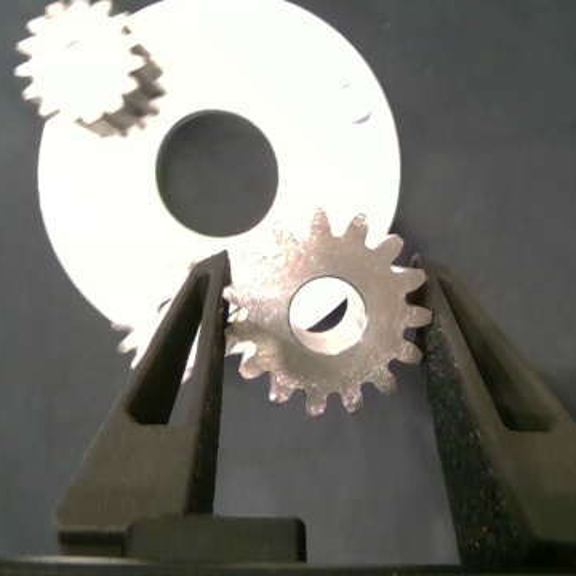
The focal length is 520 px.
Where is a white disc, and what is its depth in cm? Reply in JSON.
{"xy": [260, 63], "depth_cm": 19.9}
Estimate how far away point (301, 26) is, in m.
0.197
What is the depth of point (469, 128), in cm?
20.4
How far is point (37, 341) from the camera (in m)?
0.215
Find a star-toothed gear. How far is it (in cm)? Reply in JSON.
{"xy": [319, 362], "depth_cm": 10.5}
